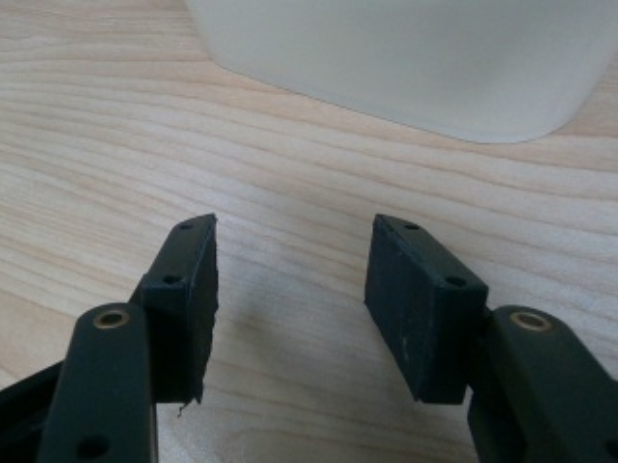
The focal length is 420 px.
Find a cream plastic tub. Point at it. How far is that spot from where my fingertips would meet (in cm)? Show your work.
Where the fingertips would meet: at (285, 255), depth ≈ 11.2 cm
Cream plastic tub: at (474, 70), depth ≈ 10.7 cm
Ahead = object depth - fingertip depth = 10.7 - 11.2 = -0.5 cm
Right of the fingertips ≈ 4.8 cm
Down from the fingertips ≈ -4.8 cm
Straight-line distance = √(ahead² + right² + down²) = √((-0.5)² + 4.8² + (-4.8)²) = 6.8 cm
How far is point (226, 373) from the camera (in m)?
0.11
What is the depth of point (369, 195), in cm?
12.5
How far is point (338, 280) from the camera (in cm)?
11.5
